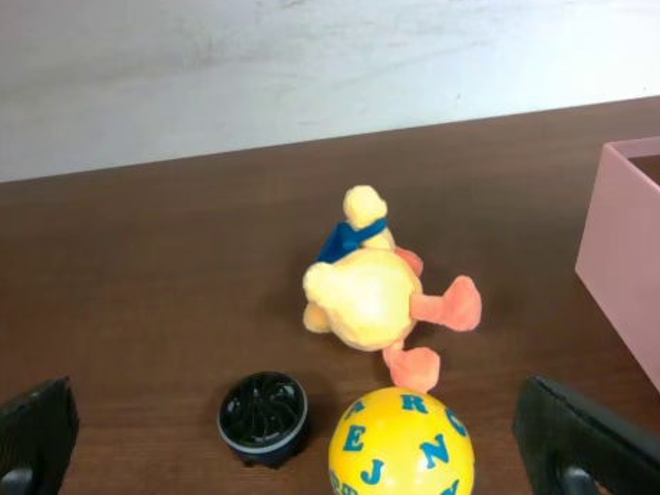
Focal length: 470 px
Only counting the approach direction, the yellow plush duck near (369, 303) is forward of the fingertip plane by 16.8 cm.
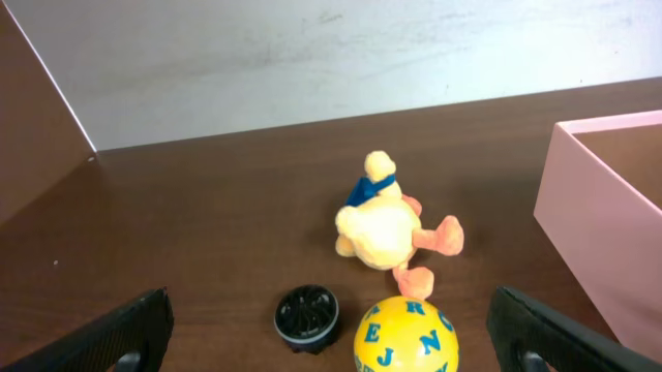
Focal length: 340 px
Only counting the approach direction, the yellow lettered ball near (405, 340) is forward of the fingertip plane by 7.3 cm.
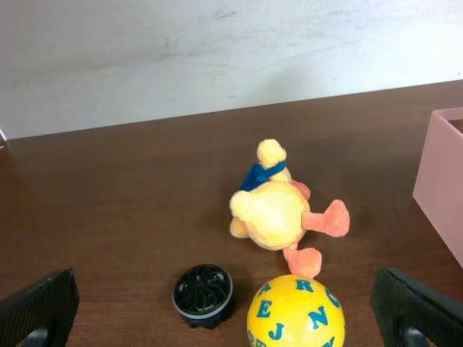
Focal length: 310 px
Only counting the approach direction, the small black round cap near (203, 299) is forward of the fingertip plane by 11.5 cm.
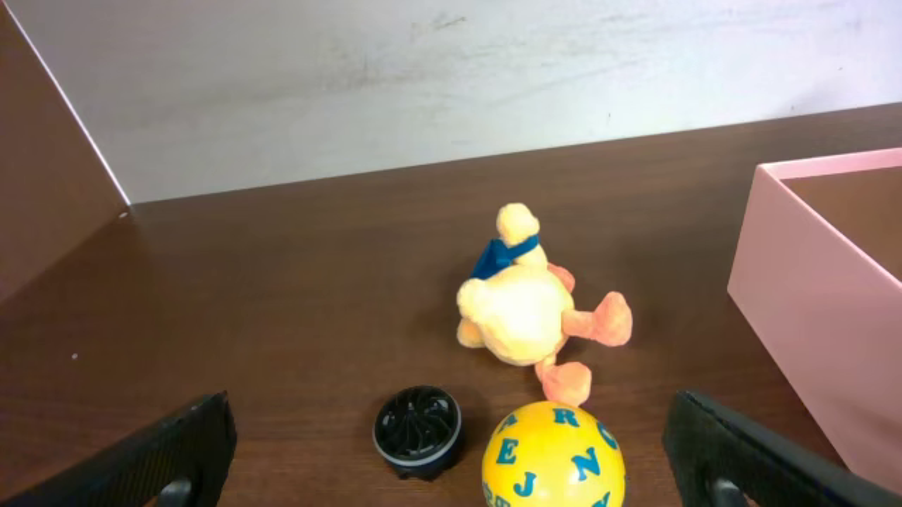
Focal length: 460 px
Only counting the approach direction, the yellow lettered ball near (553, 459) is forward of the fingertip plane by 7.4 cm.
